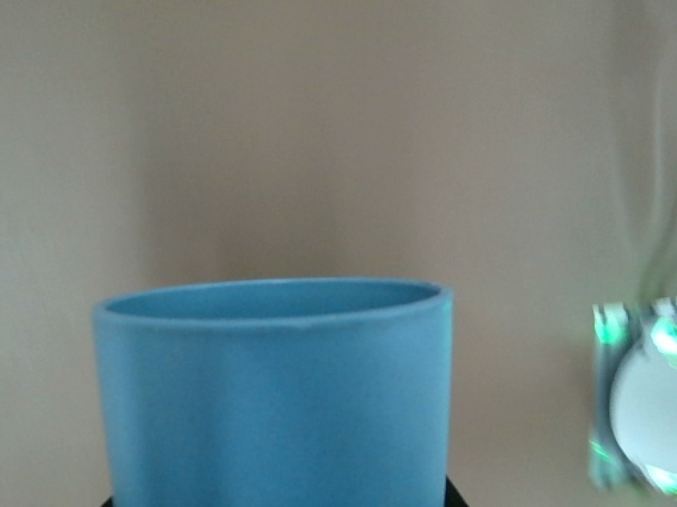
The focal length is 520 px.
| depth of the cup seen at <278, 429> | 9 cm |
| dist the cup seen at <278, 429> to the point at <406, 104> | 40 cm |
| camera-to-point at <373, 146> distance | 44 cm |
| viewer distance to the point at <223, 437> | 9 cm |
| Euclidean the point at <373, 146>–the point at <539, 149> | 18 cm |
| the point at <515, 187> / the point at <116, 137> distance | 35 cm |
